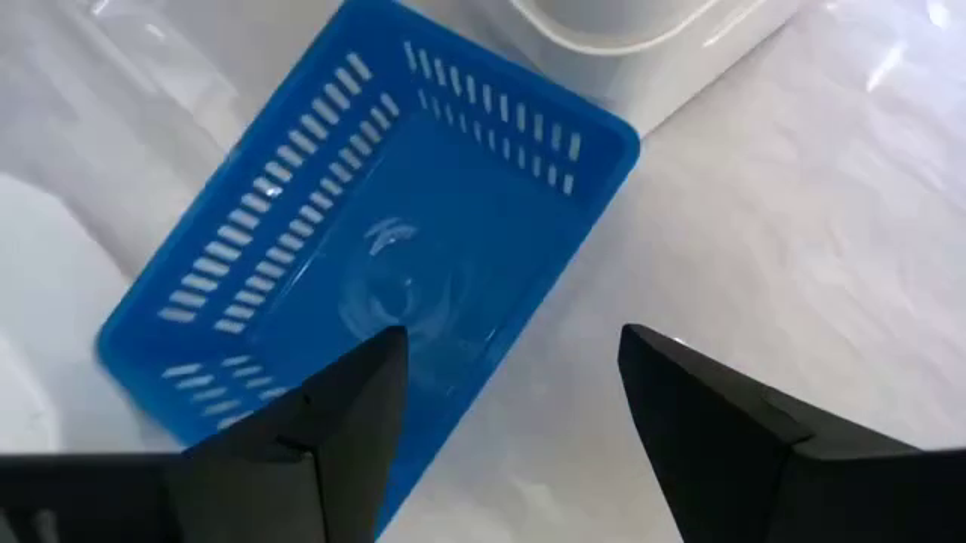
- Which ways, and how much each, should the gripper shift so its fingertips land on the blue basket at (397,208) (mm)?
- It needs 46 millimetres to the left, 5 millimetres up and 111 millimetres forward.
